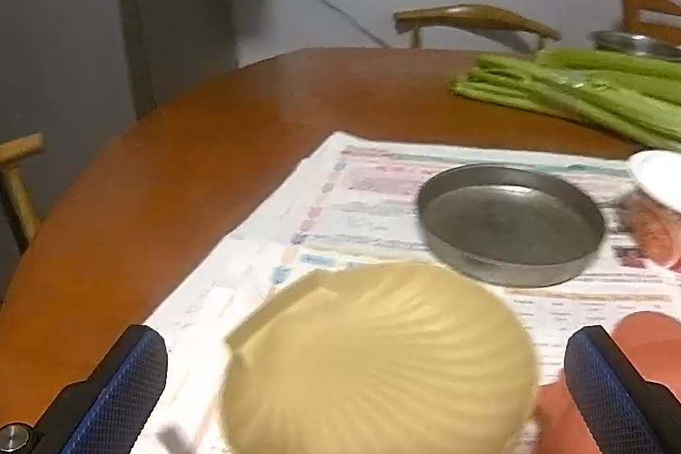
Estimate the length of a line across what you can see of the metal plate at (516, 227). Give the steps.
Real span ≈ 13.9 cm
Edge pixels: (416, 209), (601, 242)
Span in pixels = √((601 − 416)² + (242 − 209)²) = 188 px
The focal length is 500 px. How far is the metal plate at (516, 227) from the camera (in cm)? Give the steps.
Depth = focal length × real span ÷ span in pixels = 500 × 13.9 ÷ 188 = 37.0 cm
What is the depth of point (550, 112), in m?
0.559
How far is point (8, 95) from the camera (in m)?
0.905
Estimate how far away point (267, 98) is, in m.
0.618
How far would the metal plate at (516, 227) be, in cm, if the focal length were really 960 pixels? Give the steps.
Depth = focal length × real span ÷ span in pixels = 960 × 13.9 ÷ 188 = 71.0 cm
